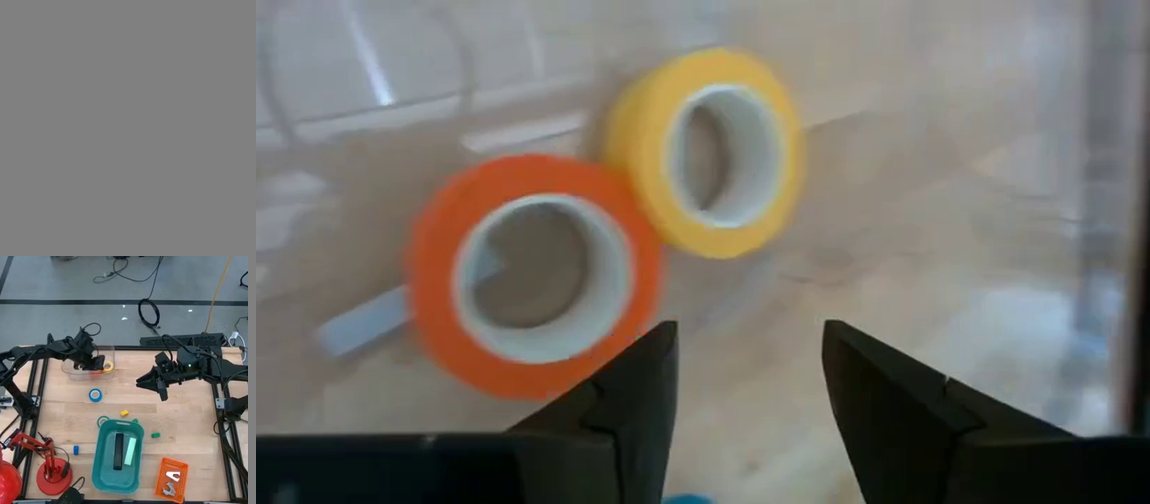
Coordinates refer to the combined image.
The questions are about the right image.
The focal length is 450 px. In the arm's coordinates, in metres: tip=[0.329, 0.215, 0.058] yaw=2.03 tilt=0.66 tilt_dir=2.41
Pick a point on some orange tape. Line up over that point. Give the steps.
Orange tape: at (528, 285)
Going straight down, the gripper lands at: (636, 296)
Offset right in the image ≈ -0.036 m
Offset up in the image ≈ 0.007 m
Image right, in the arm's axes = (cos(yaw), sin(yaw)) = (cos(2.03), sin(2.03)) = (-0.443, 0.896)
Image up, in the arm's axes = (-sin(yaw), cos(yaw)) = (-0.896, -0.443)
Move = offset right * image right + offset up * image up = -0.036 * (-0.443, 0.896) + 0.007 * (-0.896, -0.443) = (0.010, -0.035) m
New position = tip + move = (0.329, 0.215) + (0.010, -0.035) = (0.339, 0.180) m
Length of the move = sqrt(0.010^2 + (-0.035)^2) = 0.036 m
Lined up to begin with (within 0.02 m)? 0.036 >= 0.02, so no
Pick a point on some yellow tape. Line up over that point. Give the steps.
Yellow tape: at (711, 145)
Going straight down, the gripper lands at: (636, 296)
Offset right in the image ≈ 0.029 m
Offset up in the image ≈ 0.052 m
Image right, in the arm's axes = (cos(yaw), sin(yaw)) = (cos(2.03), sin(2.03)) = (-0.443, 0.896)
Image up, in the arm's axes = (-sin(yaw), cos(yaw)) = (-0.896, -0.443)
Move = offset right * image right + offset up * image up = 0.029 * (-0.443, 0.896) + 0.052 * (-0.896, -0.443) = (-0.059, 0.003) m
New position = tip + move = (0.329, 0.215) + (-0.059, 0.003) = (0.270, 0.218) m
Length of the move = sqrt((-0.059)^2 + 0.003^2) = 0.059 m
Lined up to begin with (within 0.02 m)? 0.059 >= 0.02, so no
